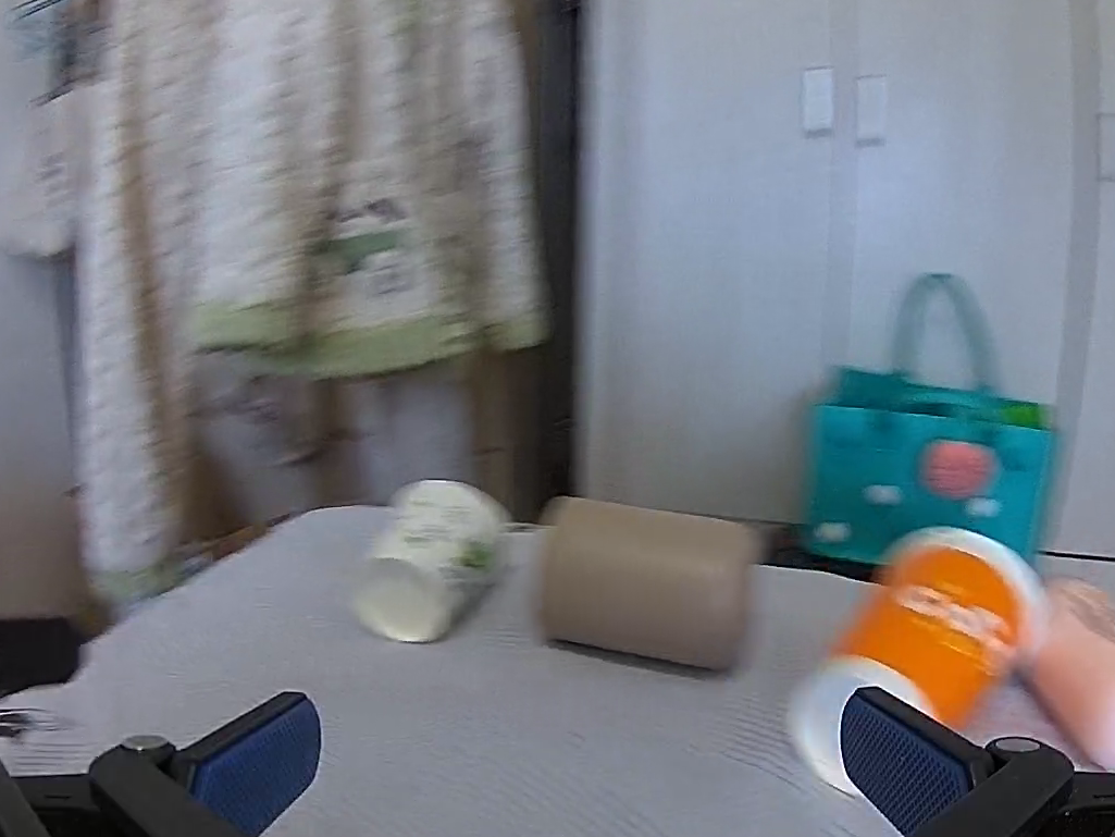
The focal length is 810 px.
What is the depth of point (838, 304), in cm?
99.9
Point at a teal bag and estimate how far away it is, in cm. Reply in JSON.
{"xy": [903, 456], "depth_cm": 85.0}
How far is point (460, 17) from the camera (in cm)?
88.9
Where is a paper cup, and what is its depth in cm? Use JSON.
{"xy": [432, 564], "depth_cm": 40.2}
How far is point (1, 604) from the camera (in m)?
1.193
